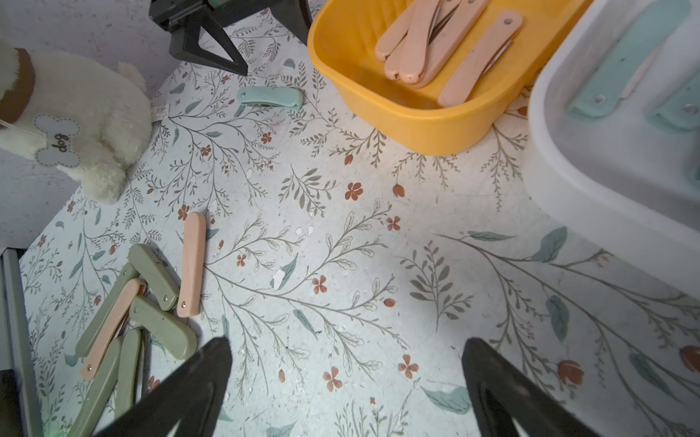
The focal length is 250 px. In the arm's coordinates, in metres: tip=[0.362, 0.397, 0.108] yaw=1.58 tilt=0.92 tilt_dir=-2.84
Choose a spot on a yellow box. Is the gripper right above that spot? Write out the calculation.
Yellow box: pixel (436, 131)
Spot straight below the gripper: (391, 341)
Gap right in the image ≈ 0.045 m
Gap up in the image ≈ 0.117 m
Image right, in the arm's axes = (cos(yaw), sin(yaw)) = (cos(1.58), sin(1.58)) = (-0.009, 1.000)
Image up, in the arm's axes = (-sin(yaw), cos(yaw)) = (-1.000, -0.009)
Move = gap right × image right + gap up × image up = 0.045 × (-0.009, 1.000) + 0.117 × (-1.000, -0.009) = (-0.117, 0.044) m
Goal = tip + move = (0.362, 0.397) + (-0.117, 0.044) = (0.245, 0.441) m
Length of the move = √((-0.117)² + 0.044²) = 0.125 m
Lined up (within 0.02 m)? 0.125 ≥ 0.02, so no
